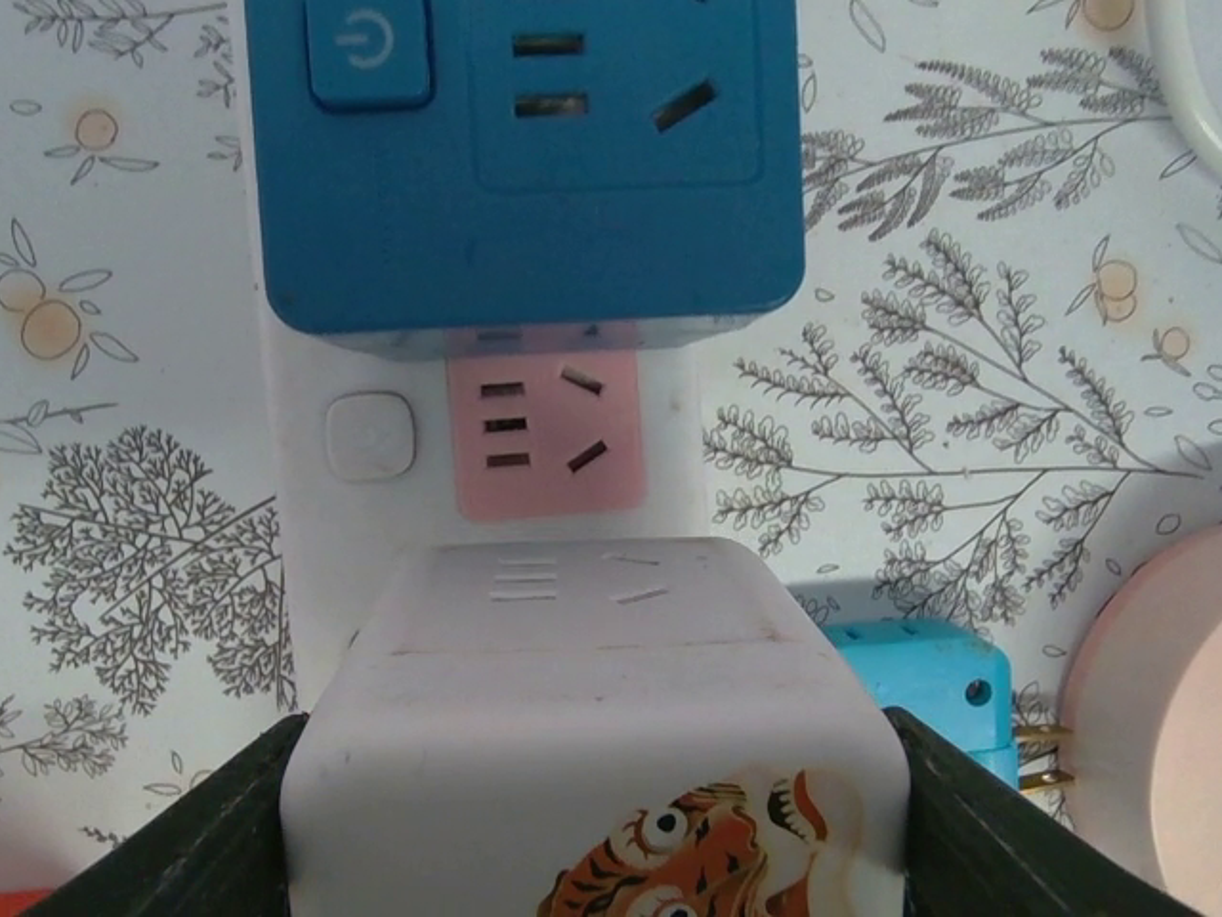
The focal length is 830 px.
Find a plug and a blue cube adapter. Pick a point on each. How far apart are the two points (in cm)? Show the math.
Plug: pixel (598, 707), depth ≈ 7.2 cm
Blue cube adapter: pixel (522, 153), depth ≈ 8.8 cm
Difference across the image ≈ 5.5 cm
Depth difference = 8.8 - 7.2 = 1.6 cm
Distance = √(difference across the image² + depth difference²) = √(5.5² + 1.6²) = 5.7 cm
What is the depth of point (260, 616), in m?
0.177
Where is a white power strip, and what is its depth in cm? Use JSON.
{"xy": [340, 440], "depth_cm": 14.6}
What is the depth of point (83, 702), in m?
0.176
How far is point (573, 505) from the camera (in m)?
0.150
